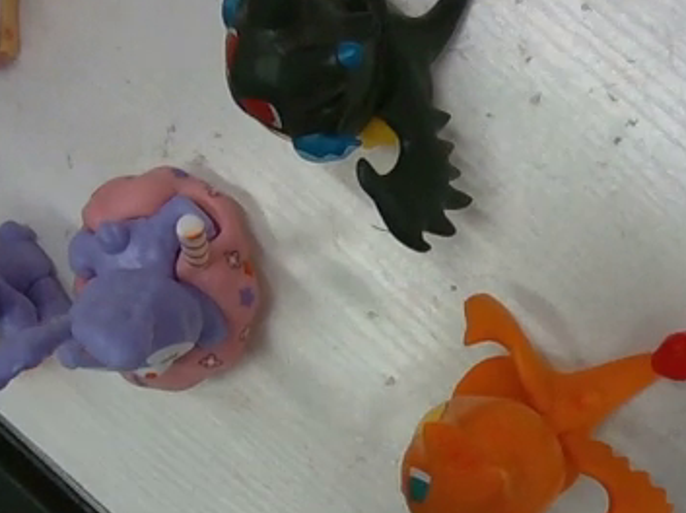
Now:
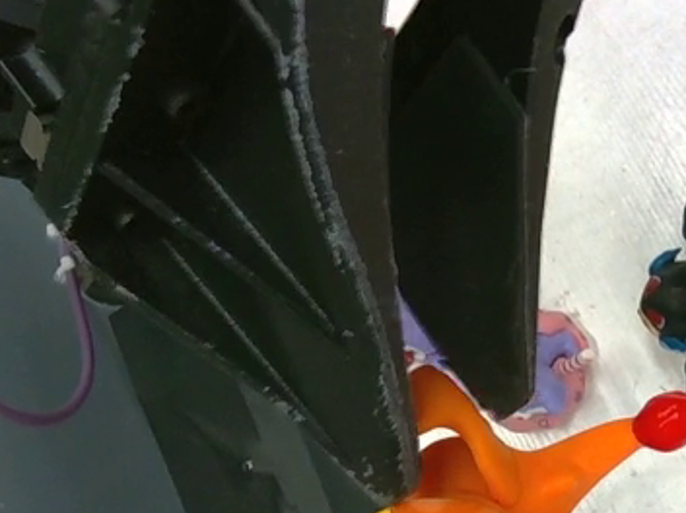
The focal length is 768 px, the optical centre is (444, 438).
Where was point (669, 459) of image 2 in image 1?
[432, 338]
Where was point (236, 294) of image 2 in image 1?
moved
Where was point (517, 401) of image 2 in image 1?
moved
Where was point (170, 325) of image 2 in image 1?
moved
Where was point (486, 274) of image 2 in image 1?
moved
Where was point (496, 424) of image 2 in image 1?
[168, 383]
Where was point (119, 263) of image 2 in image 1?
moved
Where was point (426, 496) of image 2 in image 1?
moved
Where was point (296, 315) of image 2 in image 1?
moved
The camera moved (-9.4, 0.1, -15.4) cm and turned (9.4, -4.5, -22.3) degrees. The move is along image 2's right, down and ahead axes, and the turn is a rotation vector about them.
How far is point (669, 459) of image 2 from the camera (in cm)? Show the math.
Match in image 1: (432, 338)
Lens distortion: small
Corrected for the turn = (432, 338) rotated by (-9.4, 4.5, 22.3) degrees = (505, 476)
Shift in x = 505 - 669 = -164 px
Pixels from centre = 505 - 444 = 61 px
Depth = (focal length * move right - pixels from centre * move ahead) / shift = (768 * (-9.4) - 61 * (-15.4)) / (-164) = (-7219.2 - (-939.4)) / (-164) = -6279.8 / (-164) = 38.3 cm
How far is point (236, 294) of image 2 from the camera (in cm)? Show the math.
Match in image 1: it moved, so can't triangulate
Estimated depth: about 13.9 cm
